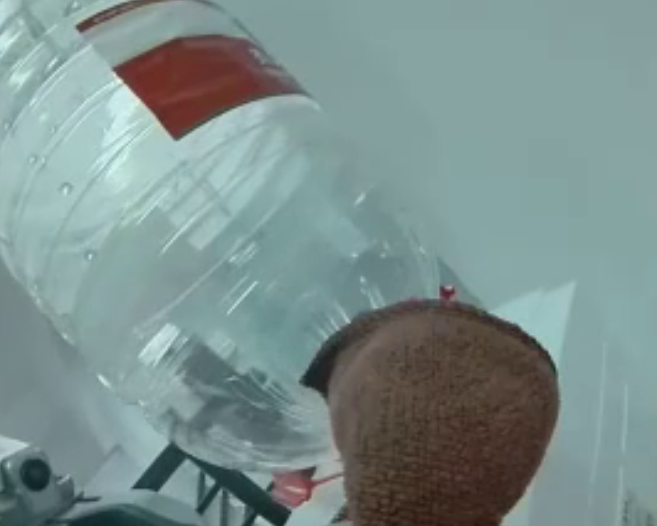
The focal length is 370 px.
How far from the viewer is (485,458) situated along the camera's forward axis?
2.54 inches

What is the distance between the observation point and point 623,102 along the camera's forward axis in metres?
0.323

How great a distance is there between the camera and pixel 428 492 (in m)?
0.062

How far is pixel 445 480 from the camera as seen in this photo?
0.205ft

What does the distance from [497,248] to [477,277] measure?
60 mm

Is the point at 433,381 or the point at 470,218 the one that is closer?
the point at 433,381

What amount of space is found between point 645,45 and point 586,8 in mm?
73

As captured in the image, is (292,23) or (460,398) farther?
(292,23)

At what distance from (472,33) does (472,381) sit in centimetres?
45.5

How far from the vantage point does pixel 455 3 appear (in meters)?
0.388

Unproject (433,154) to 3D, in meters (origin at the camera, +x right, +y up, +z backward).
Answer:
(0.134, 0.149, -0.488)

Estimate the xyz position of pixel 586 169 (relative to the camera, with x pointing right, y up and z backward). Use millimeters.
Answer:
(295, 125, -376)

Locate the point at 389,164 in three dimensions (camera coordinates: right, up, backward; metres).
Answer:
(0.082, 0.142, -0.531)

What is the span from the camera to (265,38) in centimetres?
53.9

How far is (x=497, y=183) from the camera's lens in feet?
1.483

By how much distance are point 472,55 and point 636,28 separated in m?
0.183

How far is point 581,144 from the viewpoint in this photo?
1.213ft

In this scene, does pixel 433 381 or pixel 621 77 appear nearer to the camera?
pixel 433 381

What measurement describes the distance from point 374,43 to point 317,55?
0.279ft

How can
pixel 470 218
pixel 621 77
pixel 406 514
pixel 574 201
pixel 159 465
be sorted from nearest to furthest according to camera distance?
pixel 406 514 → pixel 621 77 → pixel 574 201 → pixel 470 218 → pixel 159 465

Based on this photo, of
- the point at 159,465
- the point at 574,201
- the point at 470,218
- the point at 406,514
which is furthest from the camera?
the point at 159,465

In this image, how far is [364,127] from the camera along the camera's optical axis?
0.528m

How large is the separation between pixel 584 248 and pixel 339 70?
404 mm
